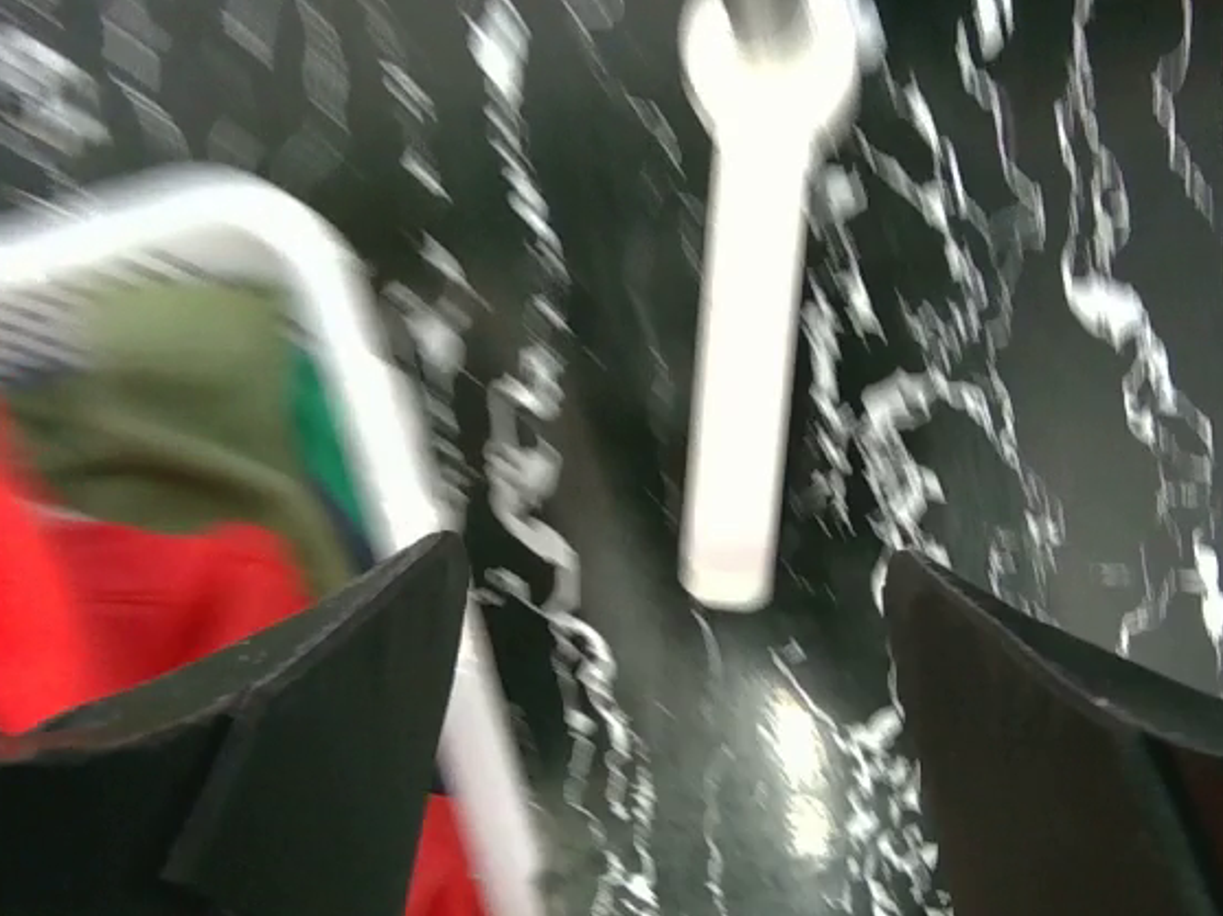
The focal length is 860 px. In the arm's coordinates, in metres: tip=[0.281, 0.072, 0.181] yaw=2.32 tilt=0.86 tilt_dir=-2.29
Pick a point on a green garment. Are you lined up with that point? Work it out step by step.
Green garment: pixel (169, 439)
Going straight down, the gripper lands at: (726, 509)
Error right in the image ≈ -0.153 m
Error up in the image ≈ 0.026 m
Image right, in the arm's axes = (cos(yaw), sin(yaw)) = (cos(2.32), sin(2.32)) = (-0.681, 0.732)
Image up, in the arm's axes = (-sin(yaw), cos(yaw)) = (-0.732, -0.681)
Move = error right × image right + error up × image up = -0.153 × (-0.681, 0.732) + 0.026 × (-0.732, -0.681) = (0.085, -0.130) m
Target = tip + move = (0.281, 0.072) + (0.085, -0.130) = (0.366, -0.058) m
Length of the move = √(0.085² + (-0.130)²) = 0.155 m
Lined up (within 0.02 m)? 0.155 ≥ 0.02, so no
